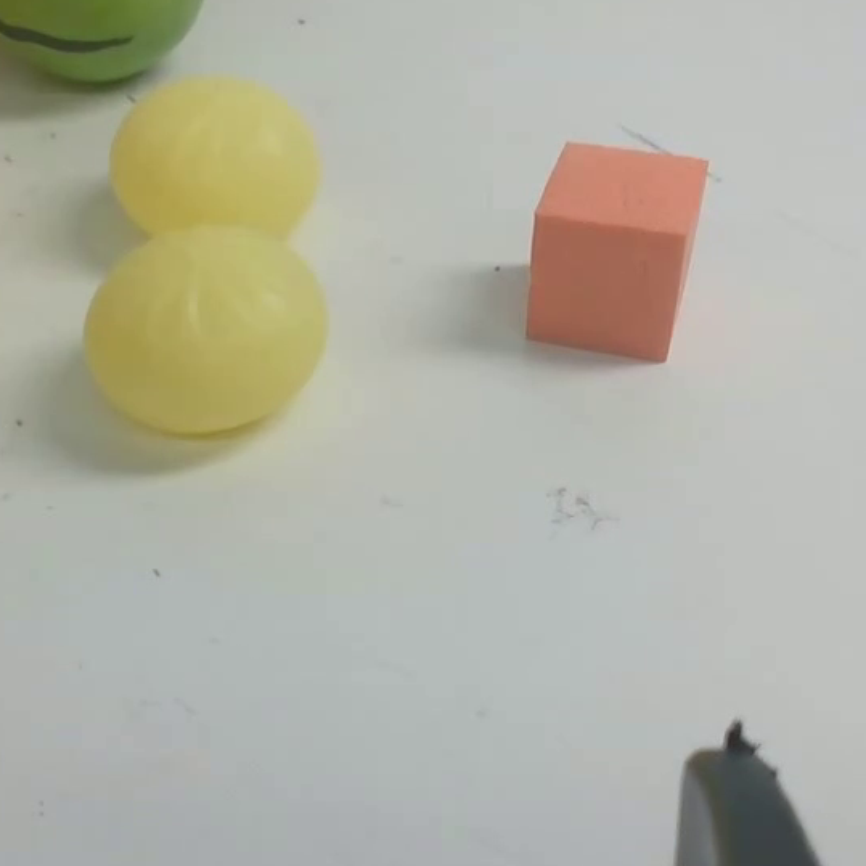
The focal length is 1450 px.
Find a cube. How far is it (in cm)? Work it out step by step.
Position in the image: (619, 211)
Edge pixels: (593, 349), (629, 150)
Span in pixels = sqrt((629 - 593)**2 + (349 - 150)**2) = 202 px
True span ~ 4.8 cm
Distance = focal length * true span / span in pixels = 1450 * 4.8 / 202 = 34.5 cm
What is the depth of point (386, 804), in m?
0.27
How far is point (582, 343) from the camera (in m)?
0.36
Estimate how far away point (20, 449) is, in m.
0.34
